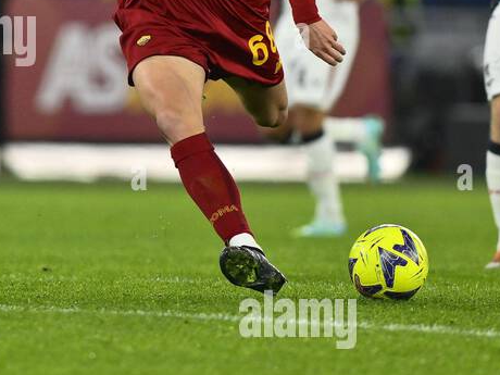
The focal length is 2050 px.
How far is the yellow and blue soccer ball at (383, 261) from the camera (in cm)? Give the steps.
Edge pixels: (347, 261), (429, 261)
Physical size ≈ 28.9 cm
Size in the image = 429 − 347 = 82 px
Depth = focal length × physical size ÷ size in the image = 2050 × 28.9 ÷ 82 = 722.5 cm
